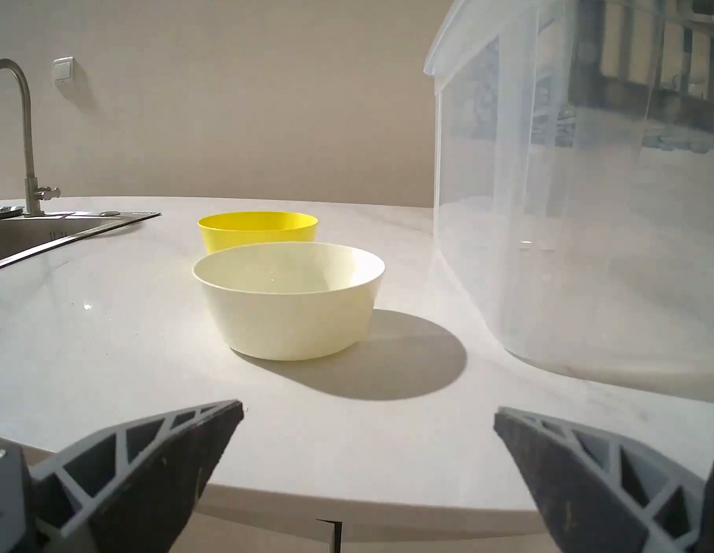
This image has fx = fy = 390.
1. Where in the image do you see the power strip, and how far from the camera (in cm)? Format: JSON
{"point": null, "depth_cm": null}
